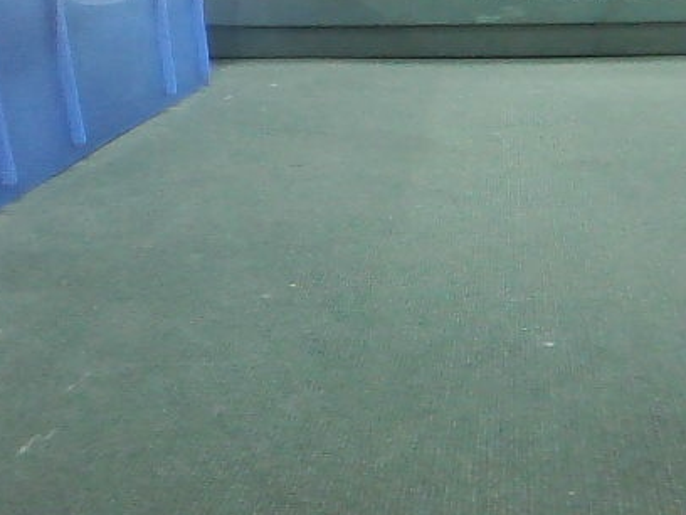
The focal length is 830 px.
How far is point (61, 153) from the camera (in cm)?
64.9
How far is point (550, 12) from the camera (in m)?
1.041
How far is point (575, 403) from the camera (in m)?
0.345
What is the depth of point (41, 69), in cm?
61.7
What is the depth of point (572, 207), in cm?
58.1
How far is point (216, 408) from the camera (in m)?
0.349
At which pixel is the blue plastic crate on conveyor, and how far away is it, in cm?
(31, 51), 60.1 cm
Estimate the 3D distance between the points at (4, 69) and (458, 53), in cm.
61.2
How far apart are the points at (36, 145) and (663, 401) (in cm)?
49.4
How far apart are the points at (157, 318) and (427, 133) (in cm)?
41.1
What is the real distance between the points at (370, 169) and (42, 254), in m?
0.264
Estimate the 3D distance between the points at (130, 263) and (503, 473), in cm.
30.0
